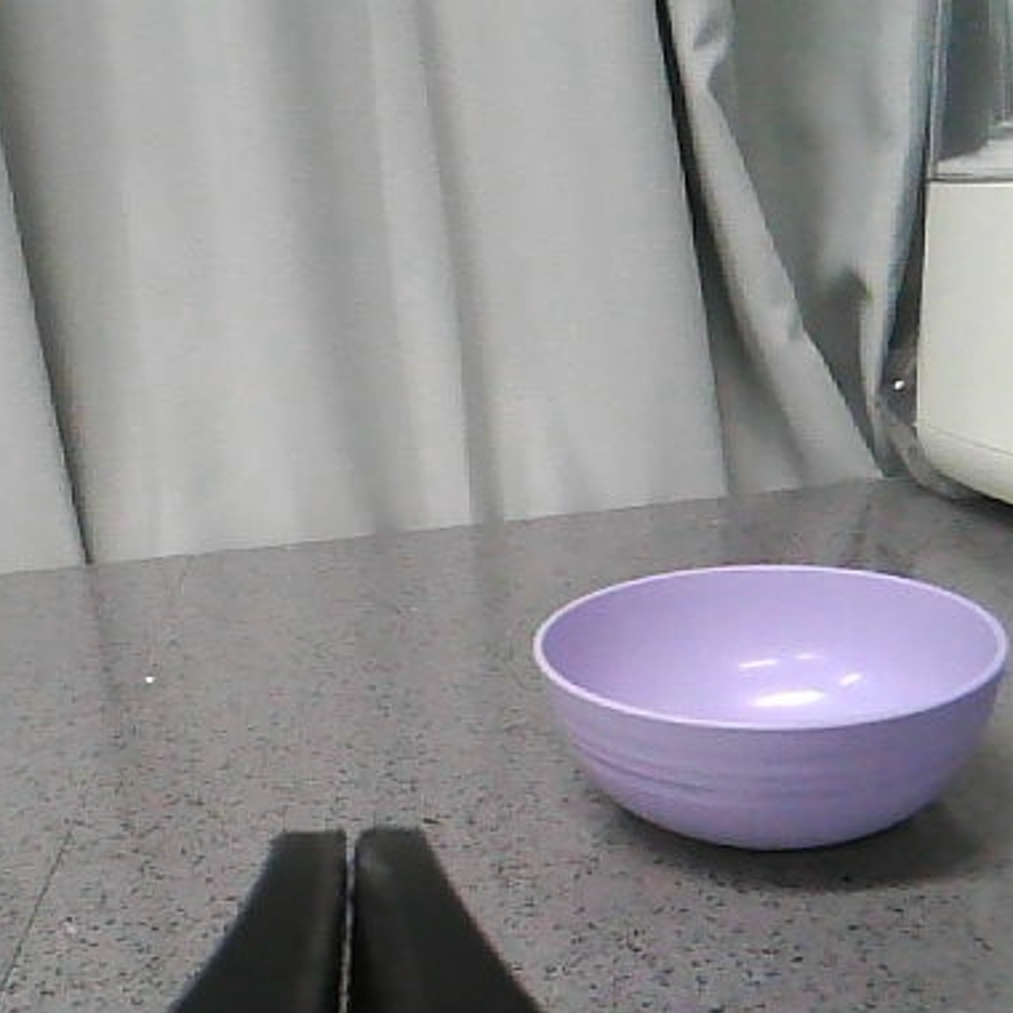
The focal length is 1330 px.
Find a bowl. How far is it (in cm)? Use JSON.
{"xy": [718, 753], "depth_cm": 35.9}
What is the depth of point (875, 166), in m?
0.742
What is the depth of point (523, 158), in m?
0.730
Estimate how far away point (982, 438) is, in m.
0.630
